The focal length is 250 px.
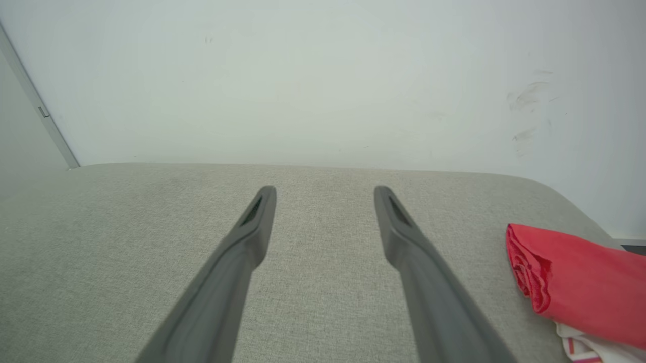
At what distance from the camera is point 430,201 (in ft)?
1.26

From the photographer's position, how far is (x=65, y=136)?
0.84m

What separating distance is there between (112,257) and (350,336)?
1.003 feet

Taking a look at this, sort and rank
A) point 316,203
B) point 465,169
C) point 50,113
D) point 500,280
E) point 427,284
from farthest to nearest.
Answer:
point 50,113, point 465,169, point 316,203, point 500,280, point 427,284

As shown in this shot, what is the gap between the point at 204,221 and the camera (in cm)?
35.8

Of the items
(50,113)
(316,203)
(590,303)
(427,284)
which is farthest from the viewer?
(50,113)

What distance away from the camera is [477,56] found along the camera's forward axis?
1.707ft

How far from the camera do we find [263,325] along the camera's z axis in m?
0.23

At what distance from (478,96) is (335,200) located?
43.8 cm

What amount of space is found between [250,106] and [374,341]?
609 mm

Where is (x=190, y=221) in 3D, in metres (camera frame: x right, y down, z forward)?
(-0.194, 0.062, 0.359)

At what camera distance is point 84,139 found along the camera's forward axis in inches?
32.73

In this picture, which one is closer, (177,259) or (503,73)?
(177,259)

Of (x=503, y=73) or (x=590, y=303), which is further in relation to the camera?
(x=503, y=73)

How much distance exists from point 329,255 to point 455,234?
170mm

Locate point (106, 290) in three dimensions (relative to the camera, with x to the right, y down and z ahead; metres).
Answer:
(-0.240, 0.124, 0.264)

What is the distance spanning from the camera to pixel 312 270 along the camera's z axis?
275 mm

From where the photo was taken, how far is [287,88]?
2.040ft

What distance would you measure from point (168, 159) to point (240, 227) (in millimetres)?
869

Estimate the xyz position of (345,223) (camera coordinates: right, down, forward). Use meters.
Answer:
(0.032, 0.061, 0.343)

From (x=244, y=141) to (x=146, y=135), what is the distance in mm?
341

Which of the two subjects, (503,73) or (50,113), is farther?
(50,113)

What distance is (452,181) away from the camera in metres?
0.45
